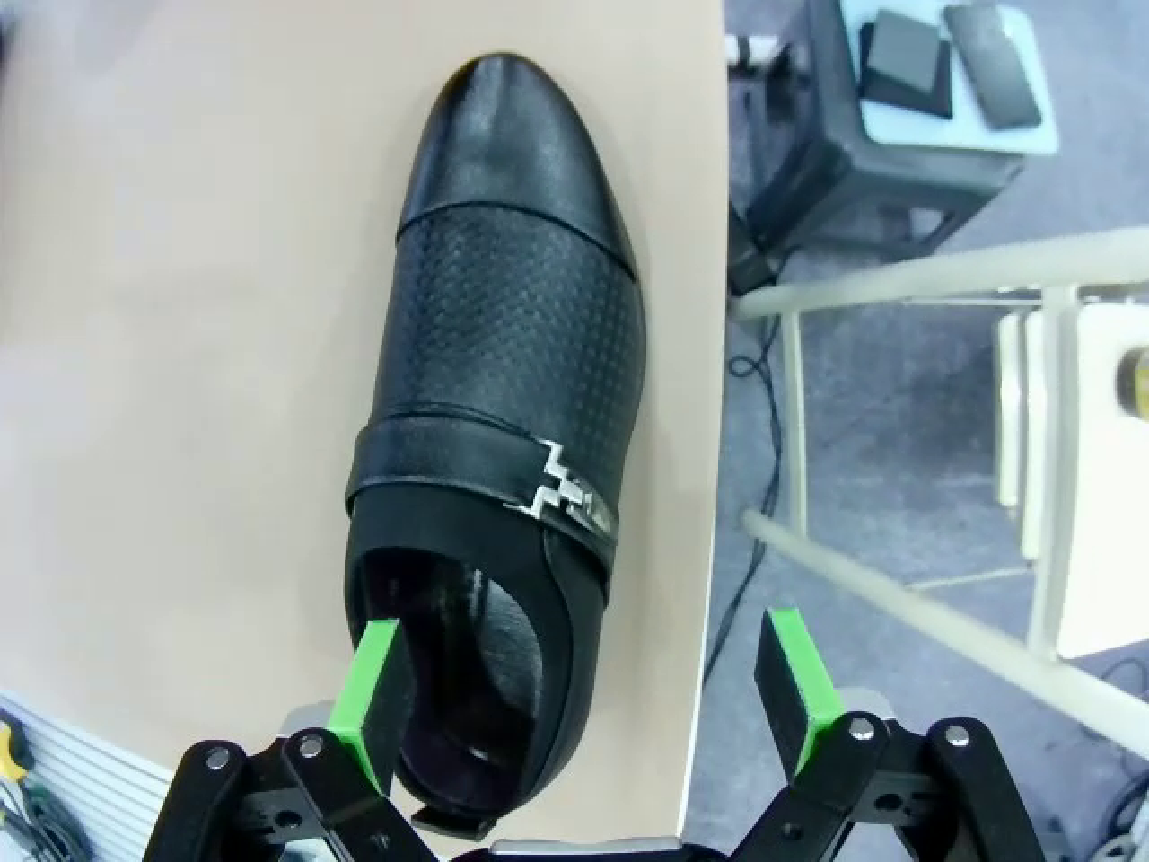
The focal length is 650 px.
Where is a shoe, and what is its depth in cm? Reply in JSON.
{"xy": [505, 397], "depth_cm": 18.9}
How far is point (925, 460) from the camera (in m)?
1.076
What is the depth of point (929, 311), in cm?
104.4
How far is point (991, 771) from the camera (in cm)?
7.4
